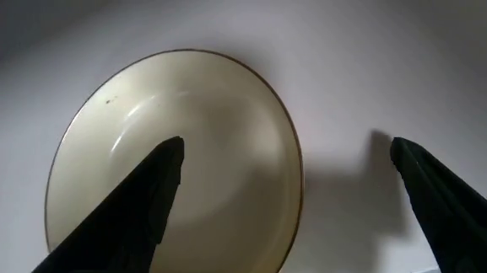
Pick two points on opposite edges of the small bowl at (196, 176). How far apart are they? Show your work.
Actual span ≈ 14.7 cm
Edges: (69, 128), (299, 215)
Apparent span = √((299 − 69)² + (215 − 128)²) = 246 px
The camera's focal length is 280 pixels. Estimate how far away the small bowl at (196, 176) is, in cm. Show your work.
Depth = focal length × actual span / apparent span = 280 × 14.7 / 246 = 16.7 cm
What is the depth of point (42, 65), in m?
0.259
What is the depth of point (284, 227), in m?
0.158
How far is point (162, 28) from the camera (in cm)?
22.9
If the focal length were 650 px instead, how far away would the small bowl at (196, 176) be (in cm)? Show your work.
Depth = focal length × actual span / apparent span = 650 × 14.7 / 246 = 38.8 cm
